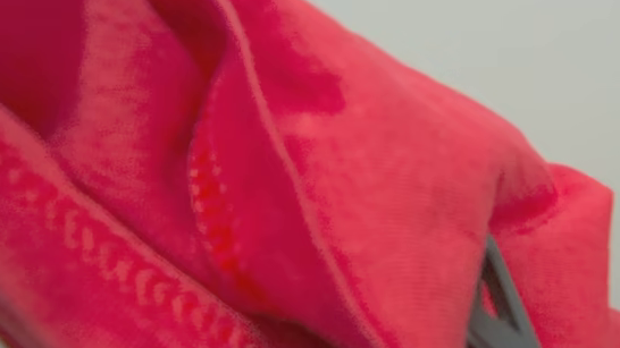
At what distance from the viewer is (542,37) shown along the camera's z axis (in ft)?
1.652

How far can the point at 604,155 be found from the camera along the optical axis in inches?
20.08

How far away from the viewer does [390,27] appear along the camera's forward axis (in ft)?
1.896

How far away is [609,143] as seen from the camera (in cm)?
50.3

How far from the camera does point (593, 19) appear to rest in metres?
0.475

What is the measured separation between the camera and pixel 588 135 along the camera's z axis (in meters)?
0.511

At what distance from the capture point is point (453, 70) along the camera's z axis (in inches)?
22.01

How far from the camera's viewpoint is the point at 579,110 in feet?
1.664

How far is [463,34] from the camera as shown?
0.541 m
